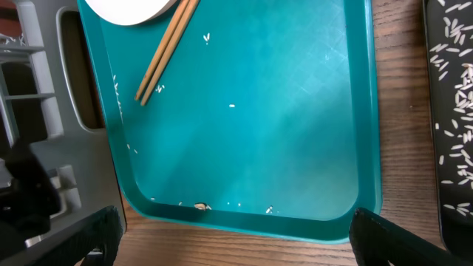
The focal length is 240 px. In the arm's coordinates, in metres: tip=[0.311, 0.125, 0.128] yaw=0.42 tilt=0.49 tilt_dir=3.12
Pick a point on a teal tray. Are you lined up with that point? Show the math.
Teal tray: at (279, 151)
Spot straight below the gripper: (300, 141)
Error right in the image ≈ -0.019 m
Error up in the image ≈ -0.012 m
Image right, in the arm's axes = (cos(yaw), sin(yaw)) = (cos(0.42), sin(0.42)) = (0.913, 0.408)
Image up, in the arm's axes = (-sin(yaw), cos(yaw)) = (-0.408, 0.913)
Move = error right × image right + error up × image up = -0.019 × (0.913, 0.408) + (-0.012) × (-0.408, 0.913) = (-0.012, -0.019) m
Goal = tip + move = (0.311, 0.125) + (-0.012, -0.019) = (0.299, 0.106) m
Distance to move = √((-0.012)² + (-0.019)²) = 0.022 m
Lined up (within 0.02 m)? 0.022 ≥ 0.02, so no
